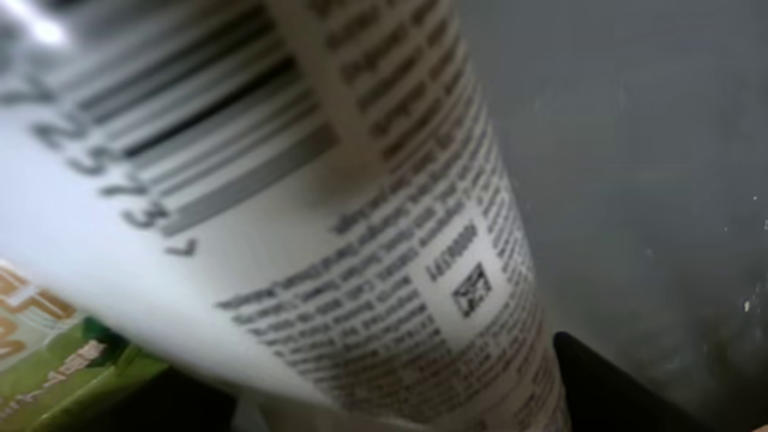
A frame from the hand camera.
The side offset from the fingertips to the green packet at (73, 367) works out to 0.054 m left.
